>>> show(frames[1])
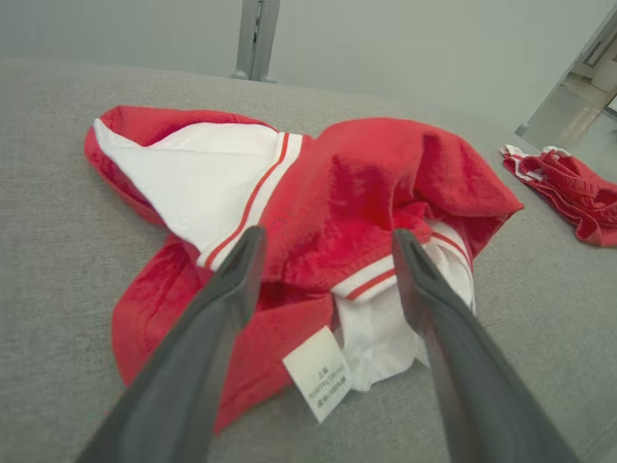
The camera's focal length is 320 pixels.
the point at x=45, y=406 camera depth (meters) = 0.130
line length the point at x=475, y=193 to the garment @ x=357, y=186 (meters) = 0.080
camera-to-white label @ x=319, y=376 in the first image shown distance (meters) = 0.141
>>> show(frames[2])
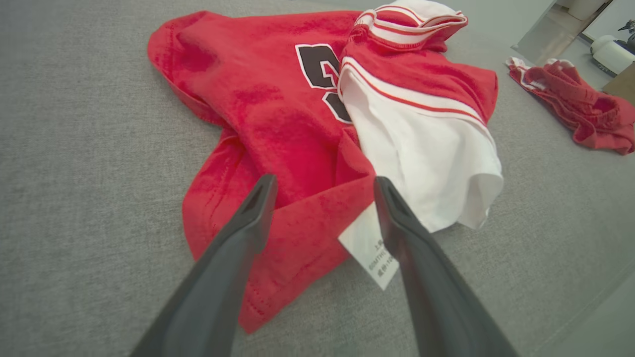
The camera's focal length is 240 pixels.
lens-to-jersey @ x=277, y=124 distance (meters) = 0.148
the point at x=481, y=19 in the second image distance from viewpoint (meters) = 0.856
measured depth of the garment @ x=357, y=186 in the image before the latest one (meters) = 0.162
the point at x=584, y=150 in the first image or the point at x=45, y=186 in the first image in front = point at x=45, y=186 in the first image
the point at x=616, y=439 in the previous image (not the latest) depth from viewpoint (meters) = 0.216
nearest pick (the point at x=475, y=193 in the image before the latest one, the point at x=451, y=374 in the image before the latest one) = point at x=451, y=374 in the image before the latest one
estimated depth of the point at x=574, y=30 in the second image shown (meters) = 2.917
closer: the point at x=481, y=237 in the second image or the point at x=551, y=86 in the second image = point at x=481, y=237 in the second image
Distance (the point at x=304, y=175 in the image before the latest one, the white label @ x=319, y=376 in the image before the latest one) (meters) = 0.098
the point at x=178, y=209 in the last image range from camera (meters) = 0.129
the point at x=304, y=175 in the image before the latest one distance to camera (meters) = 0.167
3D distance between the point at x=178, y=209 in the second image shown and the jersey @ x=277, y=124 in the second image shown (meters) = 0.073
